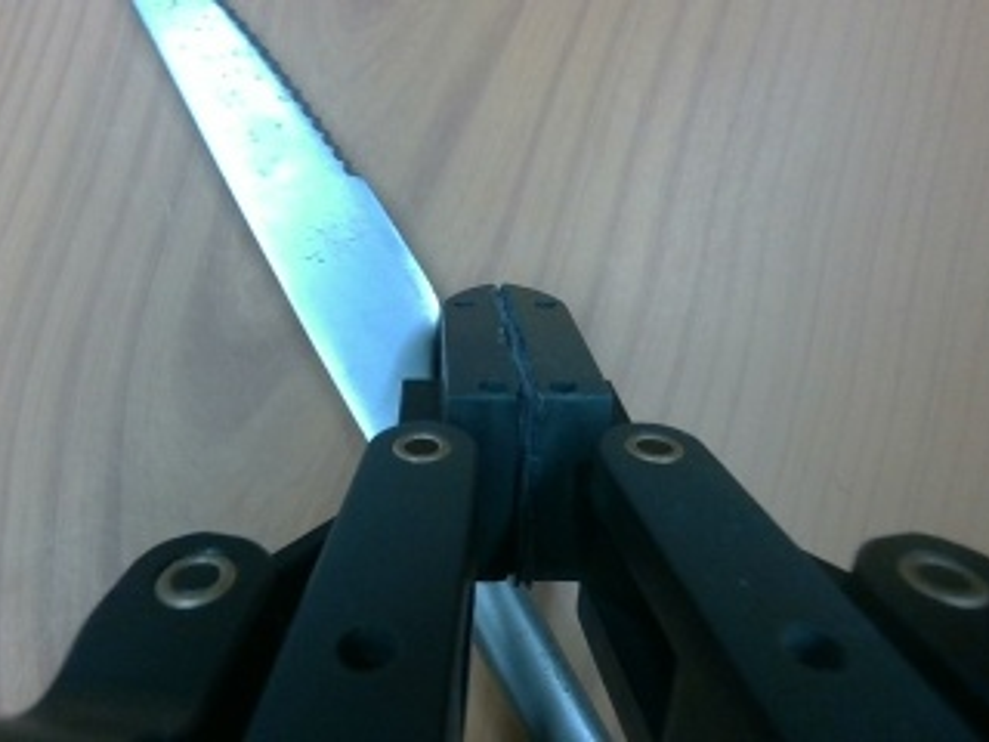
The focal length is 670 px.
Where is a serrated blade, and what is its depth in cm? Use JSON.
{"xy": [356, 289], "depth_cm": 10.5}
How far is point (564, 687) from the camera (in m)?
0.09
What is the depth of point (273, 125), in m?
0.11
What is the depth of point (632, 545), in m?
0.06
